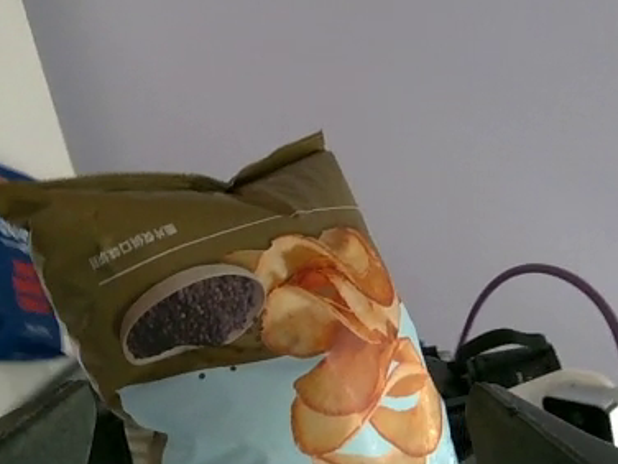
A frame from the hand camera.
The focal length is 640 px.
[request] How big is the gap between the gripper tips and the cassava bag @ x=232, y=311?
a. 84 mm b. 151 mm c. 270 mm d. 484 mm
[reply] a
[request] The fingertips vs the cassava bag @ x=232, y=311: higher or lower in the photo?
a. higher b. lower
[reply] b
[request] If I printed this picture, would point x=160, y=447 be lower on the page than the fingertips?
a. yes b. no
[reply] a
